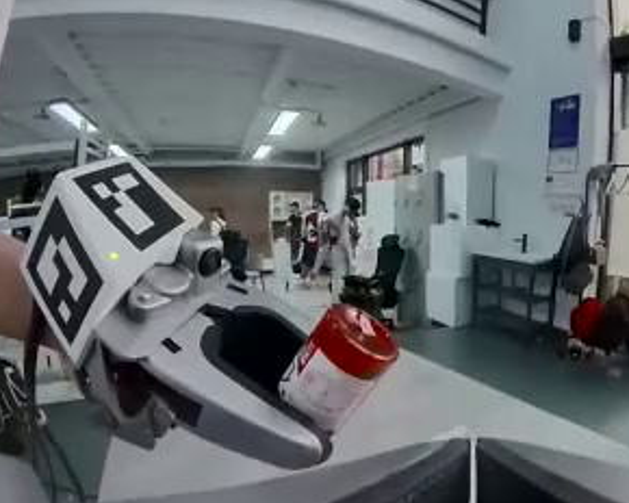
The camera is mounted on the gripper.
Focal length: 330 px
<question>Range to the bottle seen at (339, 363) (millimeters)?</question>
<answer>159</answer>
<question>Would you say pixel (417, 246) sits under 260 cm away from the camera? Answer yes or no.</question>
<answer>No</answer>
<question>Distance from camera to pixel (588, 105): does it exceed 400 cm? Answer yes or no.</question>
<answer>No</answer>
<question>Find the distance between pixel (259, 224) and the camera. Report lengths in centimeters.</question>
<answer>643.7</answer>
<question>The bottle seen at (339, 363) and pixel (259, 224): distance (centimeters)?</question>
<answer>638.3</answer>
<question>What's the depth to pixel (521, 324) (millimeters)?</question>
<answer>2452</answer>
